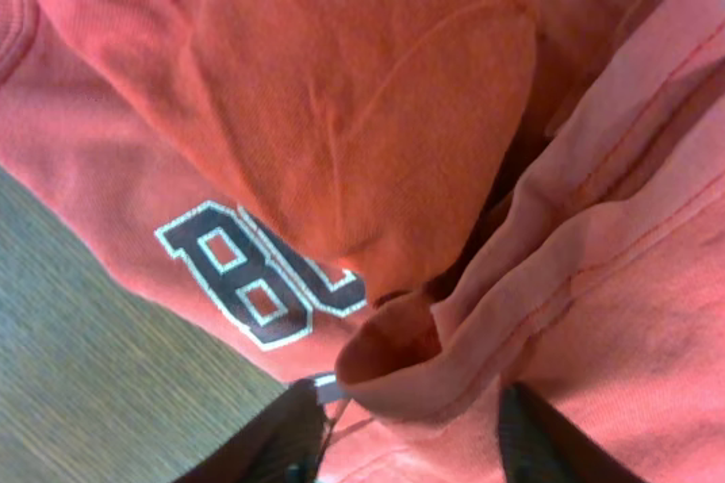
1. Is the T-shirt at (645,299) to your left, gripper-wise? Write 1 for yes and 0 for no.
0
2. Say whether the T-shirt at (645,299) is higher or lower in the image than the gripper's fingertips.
higher
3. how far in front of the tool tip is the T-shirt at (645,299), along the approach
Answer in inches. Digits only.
0.4
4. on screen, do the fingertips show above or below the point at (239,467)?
above
